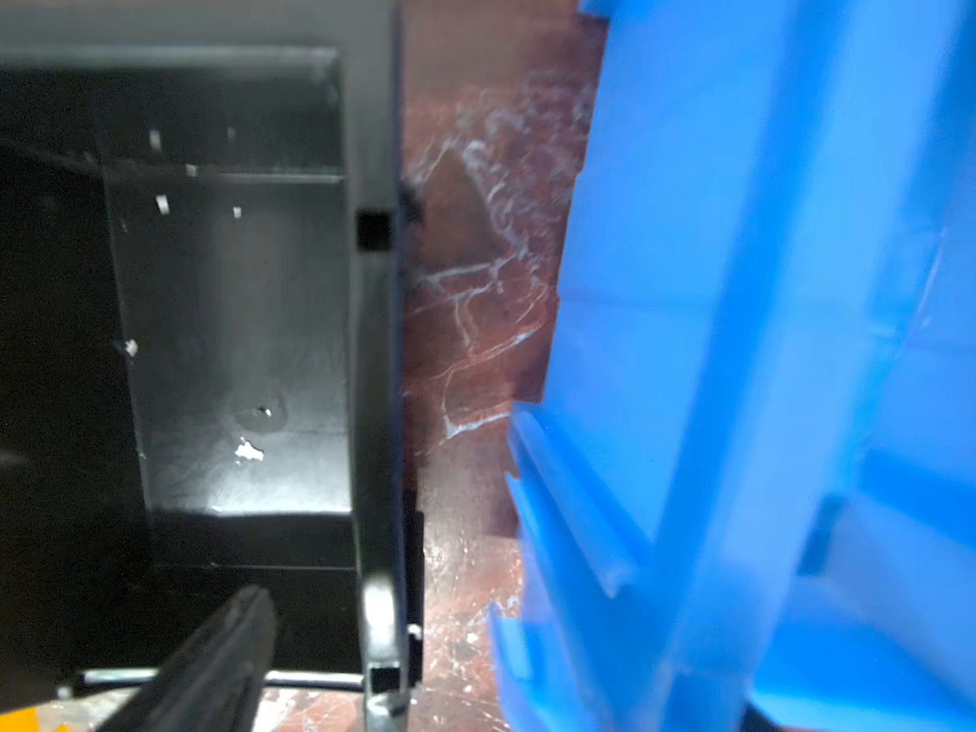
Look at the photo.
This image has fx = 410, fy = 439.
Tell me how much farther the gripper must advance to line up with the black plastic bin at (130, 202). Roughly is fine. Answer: 9 centimetres
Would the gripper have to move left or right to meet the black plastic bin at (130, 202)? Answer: left
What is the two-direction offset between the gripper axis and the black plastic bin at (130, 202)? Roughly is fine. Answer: left by 11 centimetres; up by 7 centimetres
